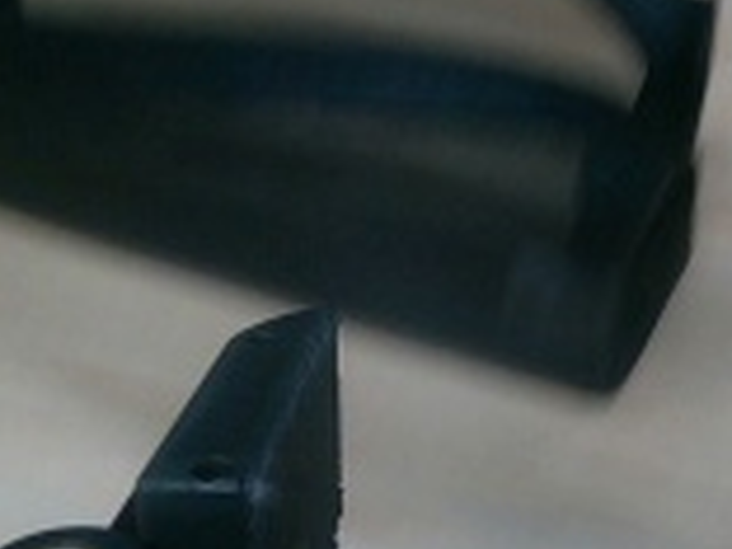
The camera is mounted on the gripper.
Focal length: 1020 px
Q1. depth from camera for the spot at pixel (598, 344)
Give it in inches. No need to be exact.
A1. 7

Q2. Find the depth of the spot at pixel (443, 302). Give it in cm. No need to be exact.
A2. 20

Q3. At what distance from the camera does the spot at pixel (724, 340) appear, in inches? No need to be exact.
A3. 8

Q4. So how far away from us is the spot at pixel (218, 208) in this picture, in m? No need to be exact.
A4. 0.21

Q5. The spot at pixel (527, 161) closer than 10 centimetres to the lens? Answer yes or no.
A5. no

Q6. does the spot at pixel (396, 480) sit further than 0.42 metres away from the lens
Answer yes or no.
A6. no

